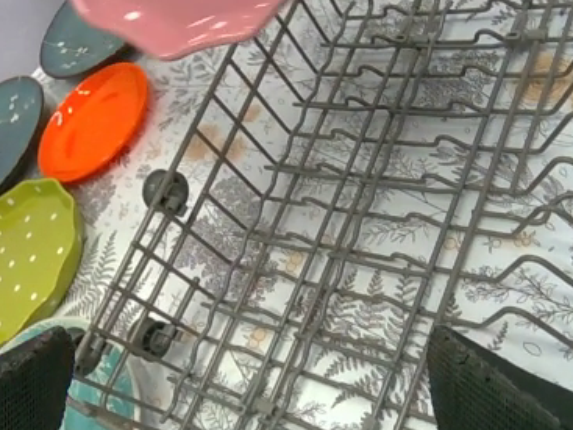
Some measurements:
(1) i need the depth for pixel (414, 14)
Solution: Roughly 19.7 inches.
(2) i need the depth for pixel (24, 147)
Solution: Roughly 27.2 inches.
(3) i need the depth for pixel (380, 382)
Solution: Roughly 14.1 inches.
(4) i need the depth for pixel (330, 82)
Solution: Roughly 20.2 inches.
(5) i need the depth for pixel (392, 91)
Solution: Roughly 18.5 inches.
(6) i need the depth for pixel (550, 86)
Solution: Roughly 15.9 inches.
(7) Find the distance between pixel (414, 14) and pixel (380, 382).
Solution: Roughly 11.7 inches.
